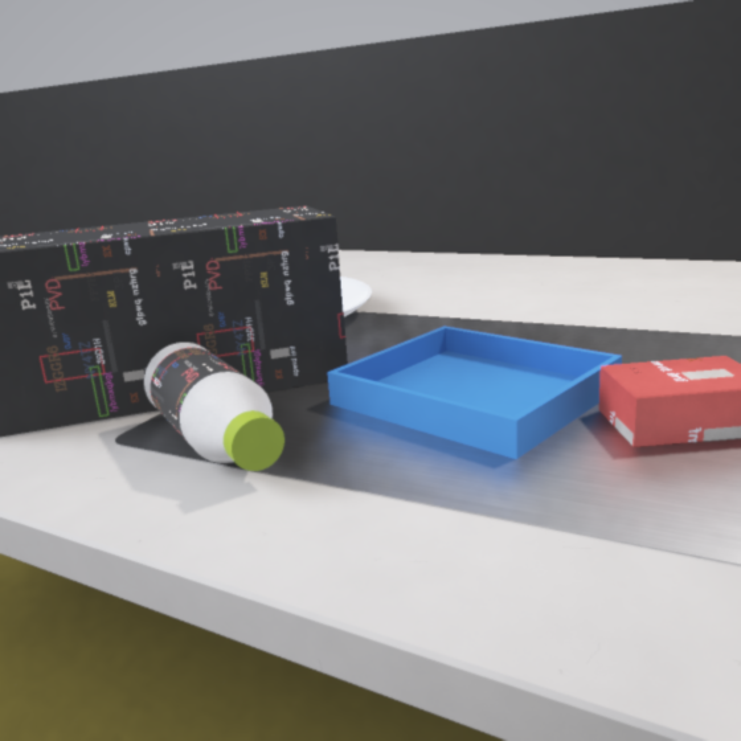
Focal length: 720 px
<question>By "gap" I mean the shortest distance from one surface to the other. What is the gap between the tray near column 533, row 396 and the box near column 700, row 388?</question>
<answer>about 6 millimeters</answer>
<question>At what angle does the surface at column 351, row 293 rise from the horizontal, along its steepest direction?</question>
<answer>about 31°</answer>
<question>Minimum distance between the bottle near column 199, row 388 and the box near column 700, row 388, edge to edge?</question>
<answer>about 194 millimeters</answer>
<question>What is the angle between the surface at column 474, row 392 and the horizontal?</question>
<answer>about 0°</answer>
